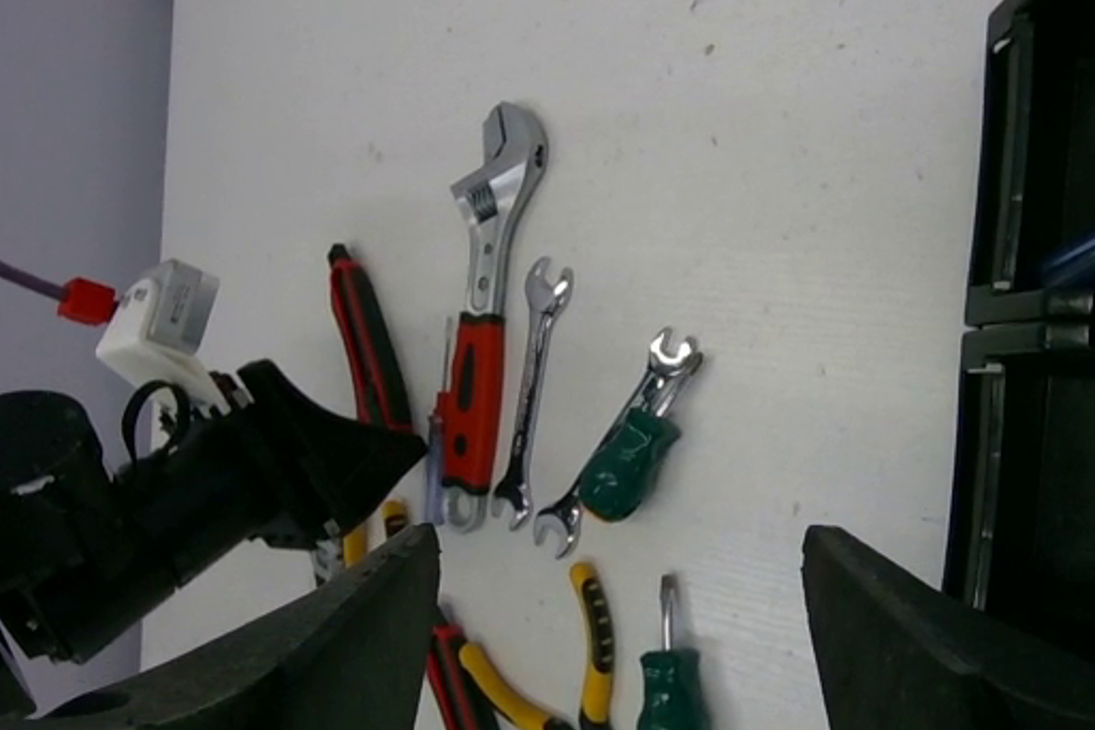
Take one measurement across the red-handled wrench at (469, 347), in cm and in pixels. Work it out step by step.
Physical span: about 22.8 cm
Edge pixels: (446, 485), (511, 102)
Span in pixels = sqrt((511 - 446)^2 + (485 - 102)^2) = 388 px
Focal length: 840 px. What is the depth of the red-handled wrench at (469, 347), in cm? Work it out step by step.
Distance = focal length * physical span / span in pixels = 840 * 22.8 / 388 = 49.4 cm
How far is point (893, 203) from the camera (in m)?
0.36
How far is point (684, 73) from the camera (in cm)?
42.7
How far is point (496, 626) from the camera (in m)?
0.50
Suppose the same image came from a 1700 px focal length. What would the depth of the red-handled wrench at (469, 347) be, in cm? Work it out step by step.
Distance = focal length * physical span / span in pixels = 1700 * 22.8 / 388 = 99.9 cm
